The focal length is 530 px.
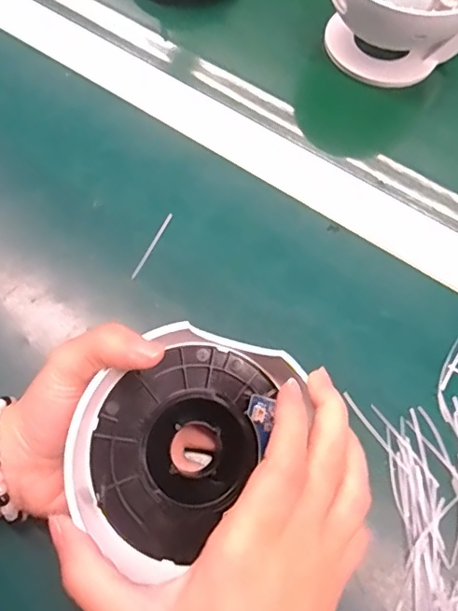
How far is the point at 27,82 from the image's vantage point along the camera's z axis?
1.226ft

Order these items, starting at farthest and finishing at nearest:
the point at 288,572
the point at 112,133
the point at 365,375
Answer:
the point at 112,133 > the point at 365,375 > the point at 288,572

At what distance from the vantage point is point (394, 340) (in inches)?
12.65

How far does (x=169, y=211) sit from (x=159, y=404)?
139mm

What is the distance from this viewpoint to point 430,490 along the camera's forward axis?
0.289 m

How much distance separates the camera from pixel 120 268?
0.326 m

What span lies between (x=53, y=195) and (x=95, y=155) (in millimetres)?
42

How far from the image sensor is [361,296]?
1.079 feet

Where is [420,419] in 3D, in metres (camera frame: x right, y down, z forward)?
(0.106, 0.063, 0.303)

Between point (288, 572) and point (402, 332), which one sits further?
point (402, 332)

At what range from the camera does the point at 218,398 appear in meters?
0.262

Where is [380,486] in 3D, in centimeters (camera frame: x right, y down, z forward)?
(8.0, 9.5, 29.0)

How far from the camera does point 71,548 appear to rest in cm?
21.0

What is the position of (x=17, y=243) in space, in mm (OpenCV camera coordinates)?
(-135, -40, 328)

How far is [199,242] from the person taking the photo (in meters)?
0.338

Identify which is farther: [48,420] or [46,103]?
[46,103]

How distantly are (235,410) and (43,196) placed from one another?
192 mm

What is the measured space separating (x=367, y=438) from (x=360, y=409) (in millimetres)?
16

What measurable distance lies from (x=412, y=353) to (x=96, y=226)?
0.691 ft

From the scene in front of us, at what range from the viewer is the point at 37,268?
321mm

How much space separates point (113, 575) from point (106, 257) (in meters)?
0.181

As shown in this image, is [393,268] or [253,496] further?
[393,268]

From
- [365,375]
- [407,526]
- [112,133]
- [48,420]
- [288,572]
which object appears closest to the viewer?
[288,572]
